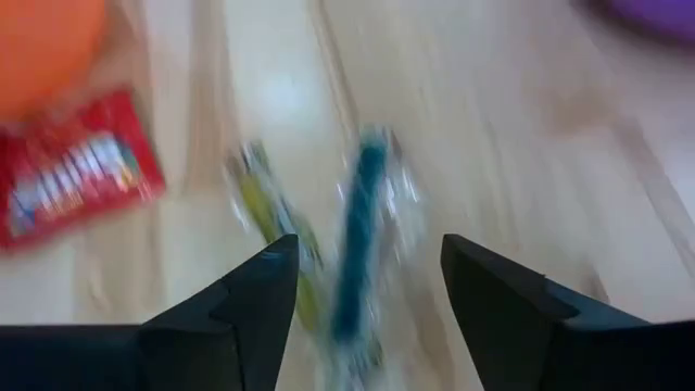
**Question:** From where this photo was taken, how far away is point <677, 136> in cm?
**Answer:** 15.1 centimeters

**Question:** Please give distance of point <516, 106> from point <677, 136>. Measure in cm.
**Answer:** 6.7 centimeters

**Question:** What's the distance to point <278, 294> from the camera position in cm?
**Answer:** 8.0 centimeters

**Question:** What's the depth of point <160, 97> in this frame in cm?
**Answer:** 18.1 centimeters

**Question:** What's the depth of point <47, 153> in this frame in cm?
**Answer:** 16.6 centimeters

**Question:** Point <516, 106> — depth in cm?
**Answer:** 16.1 centimeters

